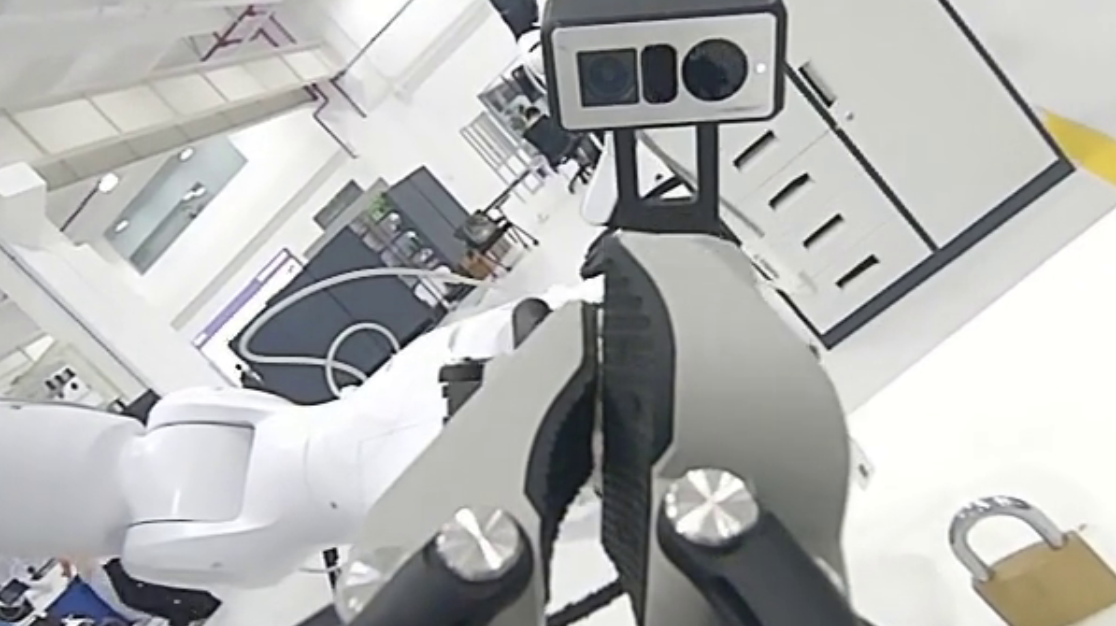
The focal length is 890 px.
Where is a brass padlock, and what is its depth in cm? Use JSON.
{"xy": [1058, 578], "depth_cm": 33.4}
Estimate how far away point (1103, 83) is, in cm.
253.1
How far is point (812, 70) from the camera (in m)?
2.321
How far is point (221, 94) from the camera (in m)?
6.674
